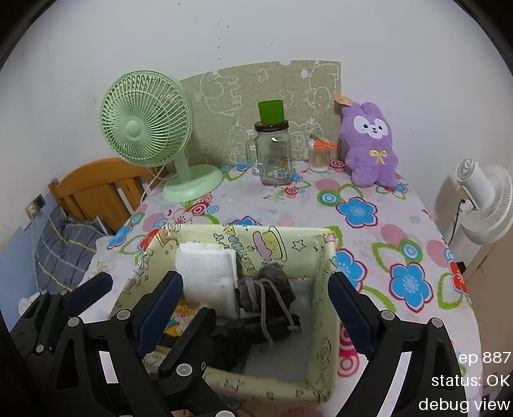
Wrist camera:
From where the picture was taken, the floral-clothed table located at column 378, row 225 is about 301 mm away.
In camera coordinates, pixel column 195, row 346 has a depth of 78 mm.
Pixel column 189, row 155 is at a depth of 572 mm.
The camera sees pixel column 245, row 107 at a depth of 462 mm.
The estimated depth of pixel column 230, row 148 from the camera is 544 mm.
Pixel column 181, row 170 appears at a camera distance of 468 mm.
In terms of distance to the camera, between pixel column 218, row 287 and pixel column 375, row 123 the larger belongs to pixel column 375, row 123.
